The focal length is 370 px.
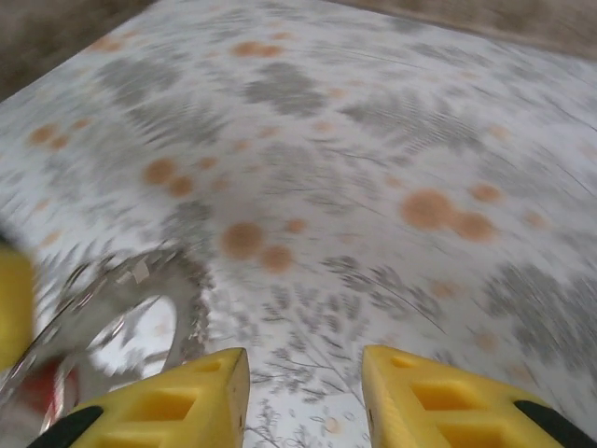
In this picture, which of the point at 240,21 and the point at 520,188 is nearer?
the point at 520,188

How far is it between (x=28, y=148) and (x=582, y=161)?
25.29 inches

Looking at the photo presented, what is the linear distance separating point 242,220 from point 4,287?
247 millimetres

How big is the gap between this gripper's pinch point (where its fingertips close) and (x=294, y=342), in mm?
199

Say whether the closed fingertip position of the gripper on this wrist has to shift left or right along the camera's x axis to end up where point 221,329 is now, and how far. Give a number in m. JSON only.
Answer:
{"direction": "left", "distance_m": 0.067}

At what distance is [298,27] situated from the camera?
1.767 feet

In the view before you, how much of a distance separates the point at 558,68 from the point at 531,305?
0.967 ft

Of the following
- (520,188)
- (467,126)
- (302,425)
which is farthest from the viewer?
(467,126)

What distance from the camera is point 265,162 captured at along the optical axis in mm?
395

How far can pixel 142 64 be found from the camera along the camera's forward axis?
55.3 cm

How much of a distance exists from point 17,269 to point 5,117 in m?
0.56

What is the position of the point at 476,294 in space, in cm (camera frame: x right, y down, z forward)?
(13.6, 5.5, 28.2)

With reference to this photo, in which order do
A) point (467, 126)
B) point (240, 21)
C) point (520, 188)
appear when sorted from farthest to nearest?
point (240, 21), point (467, 126), point (520, 188)

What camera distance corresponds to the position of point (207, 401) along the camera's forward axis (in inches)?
2.56

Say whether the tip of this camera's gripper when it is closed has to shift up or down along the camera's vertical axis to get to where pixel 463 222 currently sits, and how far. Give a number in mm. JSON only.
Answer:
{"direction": "up", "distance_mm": 37}

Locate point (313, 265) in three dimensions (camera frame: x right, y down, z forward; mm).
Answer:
(11, 36, 318)

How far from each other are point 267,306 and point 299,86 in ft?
0.95

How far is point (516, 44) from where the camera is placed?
439mm

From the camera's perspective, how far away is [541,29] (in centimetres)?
44.1

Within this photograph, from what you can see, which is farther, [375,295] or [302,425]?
[375,295]

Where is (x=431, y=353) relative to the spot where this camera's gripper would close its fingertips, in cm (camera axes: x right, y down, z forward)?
(9.4, 5.9, 17.0)

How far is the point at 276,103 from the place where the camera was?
448mm

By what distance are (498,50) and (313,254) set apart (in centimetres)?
34.7

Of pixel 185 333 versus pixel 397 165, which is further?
pixel 397 165

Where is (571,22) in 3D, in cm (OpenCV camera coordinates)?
(31.3, -23.3, 41.9)

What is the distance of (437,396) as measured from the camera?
72 mm

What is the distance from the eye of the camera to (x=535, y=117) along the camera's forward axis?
1.216 ft
